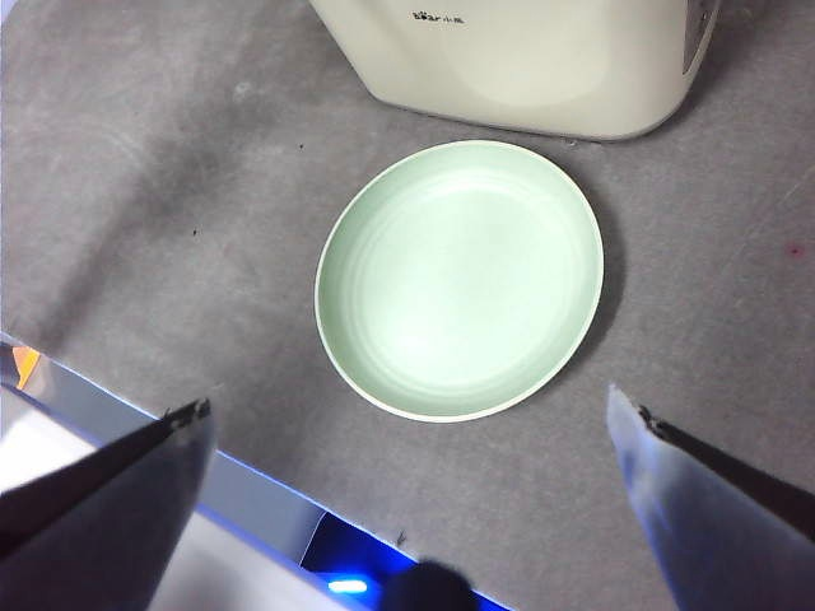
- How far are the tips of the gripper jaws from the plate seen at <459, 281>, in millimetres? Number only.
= 269
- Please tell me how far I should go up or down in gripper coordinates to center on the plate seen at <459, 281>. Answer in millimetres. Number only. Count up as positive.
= -58
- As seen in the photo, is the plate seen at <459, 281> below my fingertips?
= no
